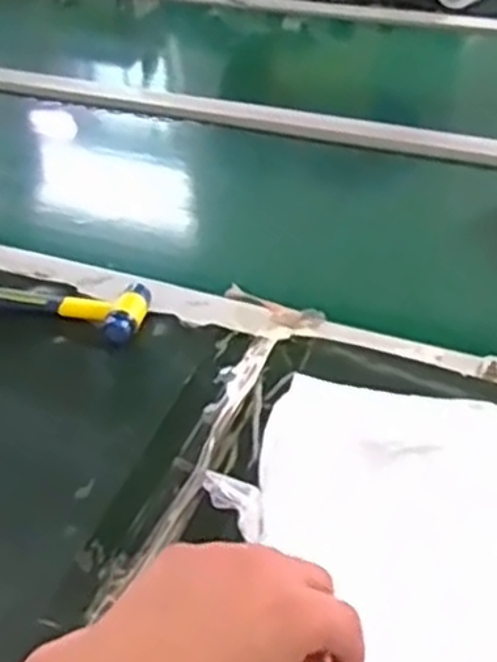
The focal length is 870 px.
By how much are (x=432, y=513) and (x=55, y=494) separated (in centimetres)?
24.6

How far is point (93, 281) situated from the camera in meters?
0.76

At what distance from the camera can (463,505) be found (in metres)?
0.51

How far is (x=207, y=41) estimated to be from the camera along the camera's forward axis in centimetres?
184.8

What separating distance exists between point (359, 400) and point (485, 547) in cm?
11.0

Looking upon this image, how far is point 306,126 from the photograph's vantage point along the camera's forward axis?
38.96 inches

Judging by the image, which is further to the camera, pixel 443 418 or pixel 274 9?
pixel 274 9

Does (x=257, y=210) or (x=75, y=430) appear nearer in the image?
(x=75, y=430)

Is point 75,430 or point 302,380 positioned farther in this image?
point 75,430

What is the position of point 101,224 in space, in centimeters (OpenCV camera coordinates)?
(-43.9, -31.7, 258.0)

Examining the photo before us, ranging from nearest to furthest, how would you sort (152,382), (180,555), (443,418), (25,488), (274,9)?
1. (180,555)
2. (443,418)
3. (25,488)
4. (152,382)
5. (274,9)

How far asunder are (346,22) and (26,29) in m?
0.72

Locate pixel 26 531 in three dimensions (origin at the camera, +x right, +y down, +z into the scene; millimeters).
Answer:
(-143, 128, 575)

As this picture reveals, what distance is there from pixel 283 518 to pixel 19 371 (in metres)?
0.27

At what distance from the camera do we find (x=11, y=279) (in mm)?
760

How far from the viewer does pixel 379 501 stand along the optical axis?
510 mm

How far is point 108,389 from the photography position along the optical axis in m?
0.66

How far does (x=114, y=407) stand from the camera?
2.121ft

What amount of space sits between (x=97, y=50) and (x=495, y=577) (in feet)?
4.24

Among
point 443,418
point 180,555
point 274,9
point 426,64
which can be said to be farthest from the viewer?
point 426,64

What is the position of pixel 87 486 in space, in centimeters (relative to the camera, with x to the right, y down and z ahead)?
(-10.8, 10.3, 59.7)

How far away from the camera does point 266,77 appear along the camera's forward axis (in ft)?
6.99

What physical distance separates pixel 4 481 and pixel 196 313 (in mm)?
206
